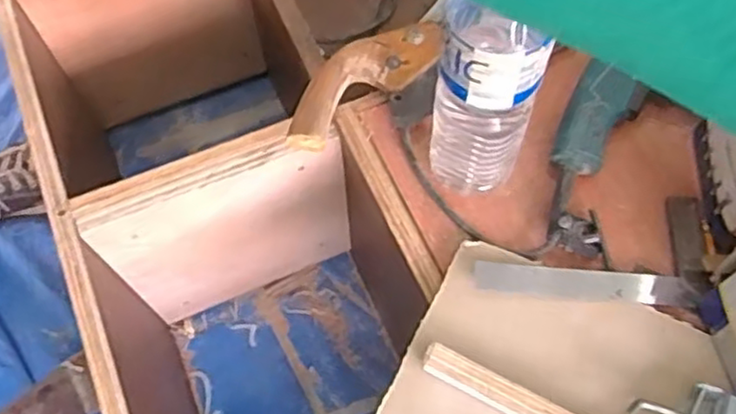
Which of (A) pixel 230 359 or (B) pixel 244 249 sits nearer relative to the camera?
(B) pixel 244 249

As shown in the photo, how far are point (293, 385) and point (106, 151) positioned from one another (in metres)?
0.444

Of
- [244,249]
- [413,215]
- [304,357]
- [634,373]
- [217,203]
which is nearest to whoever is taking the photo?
[634,373]

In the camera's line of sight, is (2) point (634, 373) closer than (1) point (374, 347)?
Yes

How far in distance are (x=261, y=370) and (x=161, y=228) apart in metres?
0.295

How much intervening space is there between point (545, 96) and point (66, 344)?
0.674 metres

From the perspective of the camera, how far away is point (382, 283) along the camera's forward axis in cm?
94.3

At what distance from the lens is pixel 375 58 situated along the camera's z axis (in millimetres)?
654

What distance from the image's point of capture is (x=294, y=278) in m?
0.938

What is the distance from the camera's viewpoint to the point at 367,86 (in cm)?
66.7

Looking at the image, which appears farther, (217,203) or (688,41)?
(217,203)

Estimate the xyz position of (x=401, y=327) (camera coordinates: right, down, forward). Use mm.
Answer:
(44, 159, 919)

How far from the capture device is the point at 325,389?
2.900 feet

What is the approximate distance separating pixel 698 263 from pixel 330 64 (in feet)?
1.190

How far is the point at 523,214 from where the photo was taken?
24.23 inches

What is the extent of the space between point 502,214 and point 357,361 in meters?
0.364

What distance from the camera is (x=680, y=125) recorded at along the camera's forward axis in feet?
2.114

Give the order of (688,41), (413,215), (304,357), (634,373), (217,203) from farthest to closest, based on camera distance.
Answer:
(304,357) > (217,203) > (413,215) > (634,373) > (688,41)

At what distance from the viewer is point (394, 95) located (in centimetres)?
64.8

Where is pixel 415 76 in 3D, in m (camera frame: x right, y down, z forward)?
(0.045, -0.124, 0.657)

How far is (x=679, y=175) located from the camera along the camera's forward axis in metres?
0.625

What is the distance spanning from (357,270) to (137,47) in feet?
1.370

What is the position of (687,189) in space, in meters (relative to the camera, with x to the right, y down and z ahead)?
(0.284, -0.016, 0.618)
